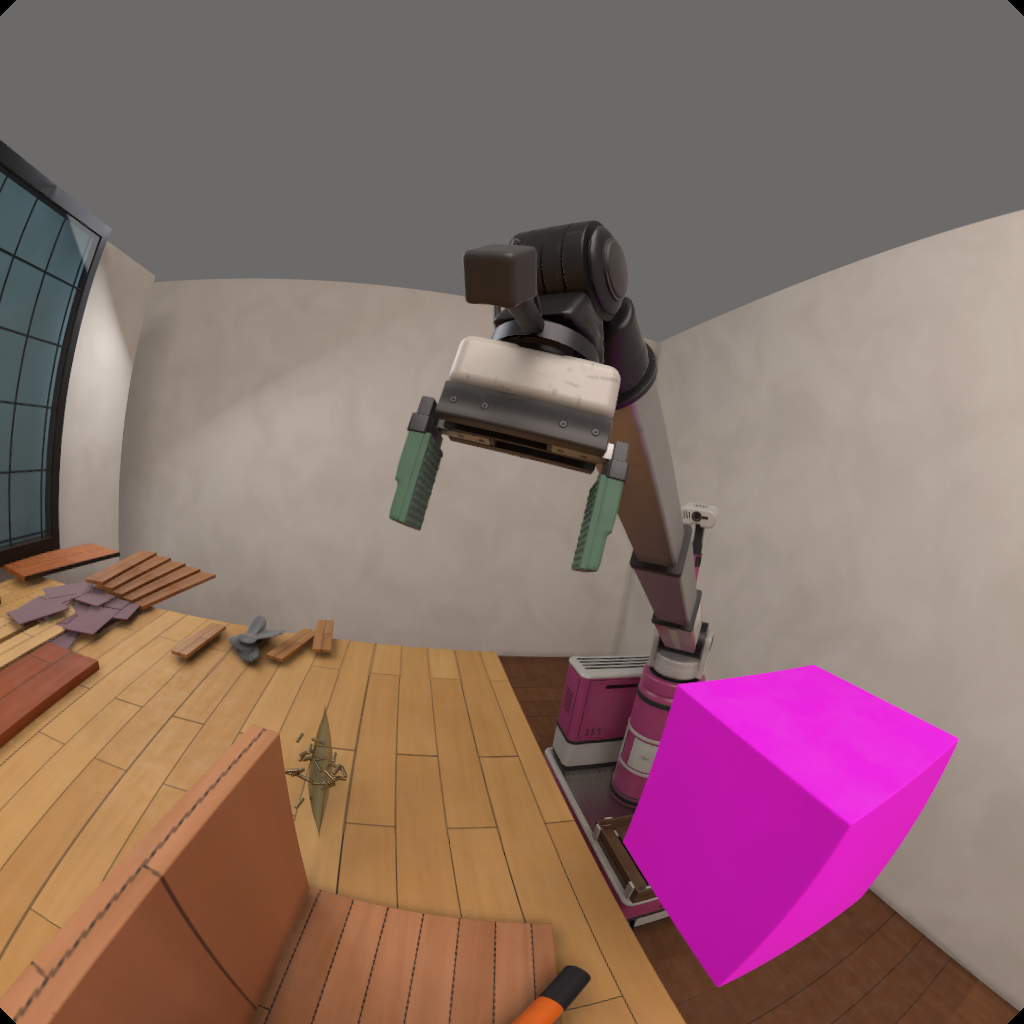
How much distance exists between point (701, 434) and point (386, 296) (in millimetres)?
2344

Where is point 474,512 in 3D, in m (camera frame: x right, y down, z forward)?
(-0.261, 0.003, 2.985)

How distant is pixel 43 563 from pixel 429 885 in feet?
6.600

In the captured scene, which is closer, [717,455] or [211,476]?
[717,455]

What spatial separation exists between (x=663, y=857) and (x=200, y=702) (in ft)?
3.355

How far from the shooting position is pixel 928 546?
1031 mm

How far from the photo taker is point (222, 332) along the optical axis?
2.435 m

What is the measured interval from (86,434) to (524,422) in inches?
106.19

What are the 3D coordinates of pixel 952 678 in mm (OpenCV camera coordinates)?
(1506, 569, 827)

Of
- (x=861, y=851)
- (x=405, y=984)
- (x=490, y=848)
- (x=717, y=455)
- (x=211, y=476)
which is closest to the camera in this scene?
(x=861, y=851)

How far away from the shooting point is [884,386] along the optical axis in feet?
4.081

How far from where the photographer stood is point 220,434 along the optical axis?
2.528 meters

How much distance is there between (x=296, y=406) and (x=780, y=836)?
10.180 ft

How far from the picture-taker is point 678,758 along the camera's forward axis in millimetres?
302

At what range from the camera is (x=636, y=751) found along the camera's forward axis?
4.100 ft

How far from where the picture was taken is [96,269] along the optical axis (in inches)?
44.89

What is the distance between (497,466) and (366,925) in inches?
108.97

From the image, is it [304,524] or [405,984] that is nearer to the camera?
[405,984]

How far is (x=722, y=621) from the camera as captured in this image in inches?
85.62

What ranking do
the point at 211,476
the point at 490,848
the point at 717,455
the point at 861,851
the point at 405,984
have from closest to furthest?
the point at 861,851 → the point at 405,984 → the point at 490,848 → the point at 717,455 → the point at 211,476

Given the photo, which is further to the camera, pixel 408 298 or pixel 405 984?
pixel 408 298

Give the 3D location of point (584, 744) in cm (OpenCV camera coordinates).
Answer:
(27.8, 89.1, 146.7)

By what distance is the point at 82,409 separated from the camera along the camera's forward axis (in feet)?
4.695
